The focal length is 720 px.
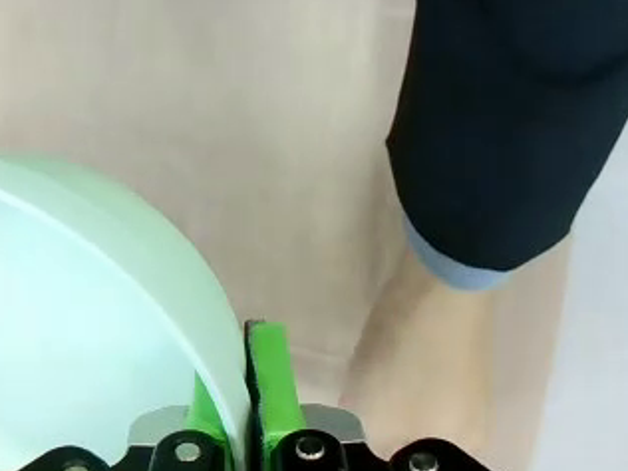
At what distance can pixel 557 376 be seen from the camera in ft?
4.50

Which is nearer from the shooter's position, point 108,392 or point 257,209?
point 108,392

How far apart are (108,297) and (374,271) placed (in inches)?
11.82

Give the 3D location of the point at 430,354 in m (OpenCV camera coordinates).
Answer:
(0.050, 0.051, 0.306)

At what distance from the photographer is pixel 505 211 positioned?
260mm

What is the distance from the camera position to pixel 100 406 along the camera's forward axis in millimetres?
166

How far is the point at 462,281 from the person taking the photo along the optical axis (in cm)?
29.1

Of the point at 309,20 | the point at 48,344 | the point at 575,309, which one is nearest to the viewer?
the point at 48,344

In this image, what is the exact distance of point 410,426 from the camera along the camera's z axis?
314 millimetres

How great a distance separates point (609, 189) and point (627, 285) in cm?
19.2

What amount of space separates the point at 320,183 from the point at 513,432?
20.9cm

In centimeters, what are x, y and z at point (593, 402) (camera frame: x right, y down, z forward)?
(56.9, 34.4, 137.3)

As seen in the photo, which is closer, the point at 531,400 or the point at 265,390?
the point at 265,390

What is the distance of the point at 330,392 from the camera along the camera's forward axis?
446 millimetres

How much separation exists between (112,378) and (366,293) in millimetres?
290

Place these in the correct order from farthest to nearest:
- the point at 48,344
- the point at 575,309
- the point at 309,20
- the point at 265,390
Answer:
the point at 575,309
the point at 309,20
the point at 48,344
the point at 265,390

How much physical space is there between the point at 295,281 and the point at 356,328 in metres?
0.05

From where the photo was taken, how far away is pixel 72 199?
0.12m

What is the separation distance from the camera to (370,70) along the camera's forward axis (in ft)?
1.39

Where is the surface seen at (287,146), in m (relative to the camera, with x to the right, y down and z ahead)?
(-0.016, -0.054, 0.434)

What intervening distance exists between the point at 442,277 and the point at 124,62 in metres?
0.25

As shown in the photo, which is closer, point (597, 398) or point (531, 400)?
point (531, 400)

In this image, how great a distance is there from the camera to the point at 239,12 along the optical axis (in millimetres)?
422
